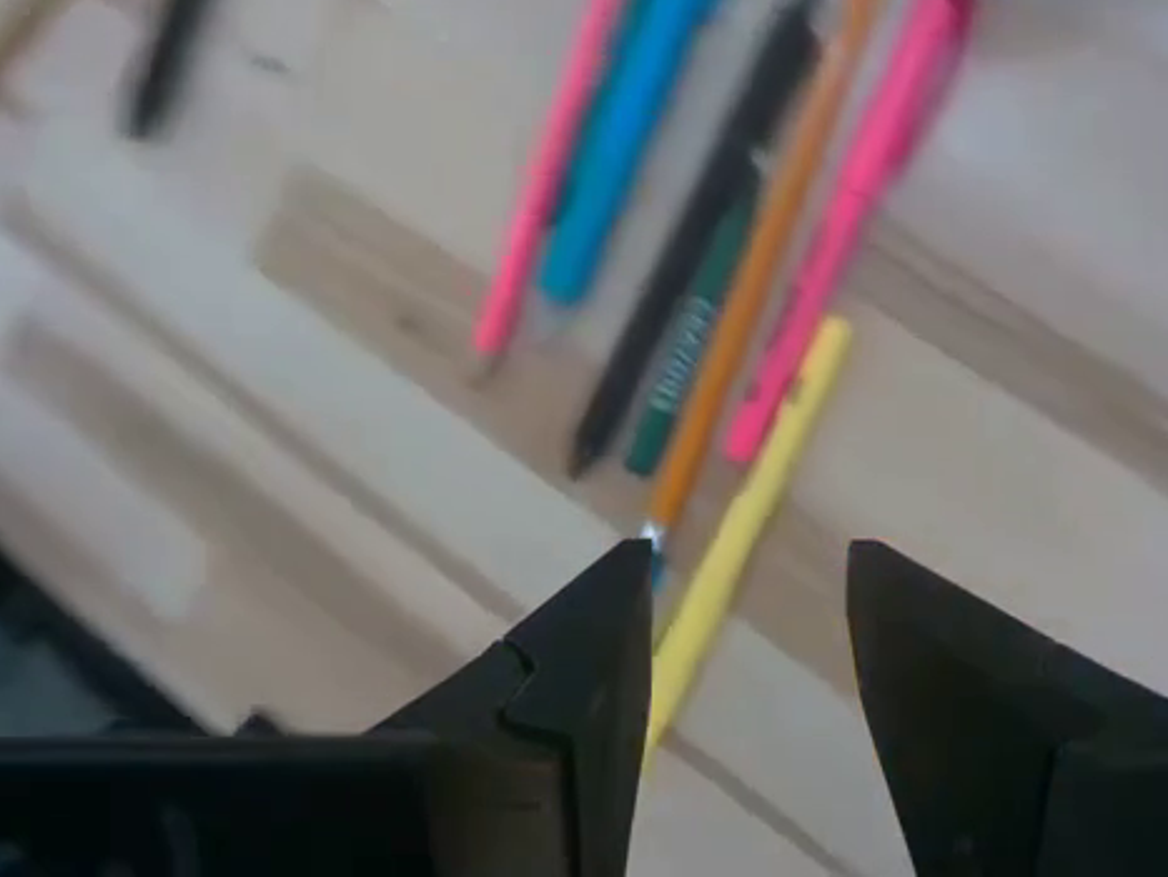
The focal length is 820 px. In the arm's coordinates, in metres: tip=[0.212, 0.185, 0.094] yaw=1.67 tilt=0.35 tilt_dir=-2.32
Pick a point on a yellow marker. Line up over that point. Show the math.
Yellow marker: at (743, 537)
Where the gripper would land: (814, 461)
Gap right in the image ≈ -0.018 m
Gap up in the image ≈ -0.020 m
Image right, in the arm's axes = (cos(yaw), sin(yaw)) = (cos(1.67), sin(1.67)) = (-0.099, 0.995)
Image up, in the arm's axes = (-sin(yaw), cos(yaw)) = (-0.995, -0.099)
Move = gap right × image right + gap up × image up = -0.018 × (-0.099, 0.995) + (-0.020) × (-0.995, -0.099) = (0.022, -0.016) m
New position = tip + move = (0.212, 0.185) + (0.022, -0.016) = (0.234, 0.169) m
Length of the move = √(0.022² + (-0.016)²) = 0.027 m
Already lined up (within 0.02 m)? 0.027 ≥ 0.02, so no
